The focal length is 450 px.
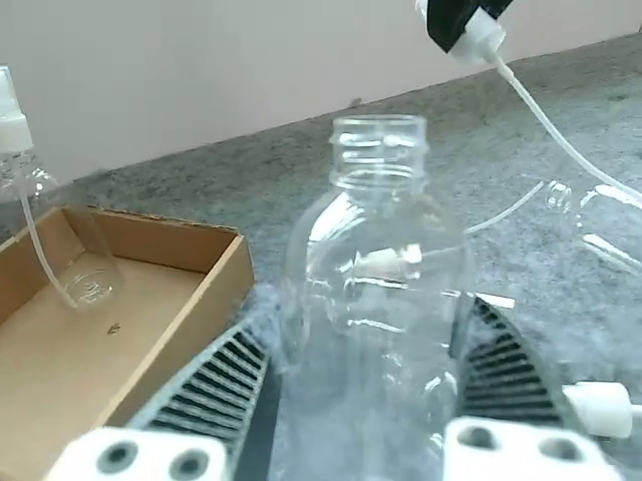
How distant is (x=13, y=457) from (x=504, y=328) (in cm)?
24.0

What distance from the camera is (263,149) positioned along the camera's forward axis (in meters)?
0.437

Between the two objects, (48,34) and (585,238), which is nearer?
(585,238)

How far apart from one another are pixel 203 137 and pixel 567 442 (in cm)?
43.2

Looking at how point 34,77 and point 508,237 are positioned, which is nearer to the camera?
point 508,237

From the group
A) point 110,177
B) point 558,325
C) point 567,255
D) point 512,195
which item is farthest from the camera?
point 110,177

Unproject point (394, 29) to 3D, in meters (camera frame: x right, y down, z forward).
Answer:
(0.075, -0.211, 0.457)

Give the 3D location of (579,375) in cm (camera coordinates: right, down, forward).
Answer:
(12.7, 6.7, 22.3)

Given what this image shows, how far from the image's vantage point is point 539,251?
291 mm

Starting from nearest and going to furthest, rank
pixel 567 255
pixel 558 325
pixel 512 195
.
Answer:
pixel 558 325, pixel 567 255, pixel 512 195

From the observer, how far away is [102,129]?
16.47 inches

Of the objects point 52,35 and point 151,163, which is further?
point 151,163

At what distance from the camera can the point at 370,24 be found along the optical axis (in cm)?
44.6

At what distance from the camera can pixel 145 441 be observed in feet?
0.253

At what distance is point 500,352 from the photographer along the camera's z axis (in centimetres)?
10.1

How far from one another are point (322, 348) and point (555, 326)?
18.7cm

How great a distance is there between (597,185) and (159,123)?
377 millimetres

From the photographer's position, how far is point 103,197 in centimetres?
40.1

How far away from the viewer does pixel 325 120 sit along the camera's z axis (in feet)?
1.541

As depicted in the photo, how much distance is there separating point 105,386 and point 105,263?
0.108 meters

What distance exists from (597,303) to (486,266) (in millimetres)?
63

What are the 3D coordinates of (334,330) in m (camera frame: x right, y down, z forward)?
(0.003, 0.022, 0.109)

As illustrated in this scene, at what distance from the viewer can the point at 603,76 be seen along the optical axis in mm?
474
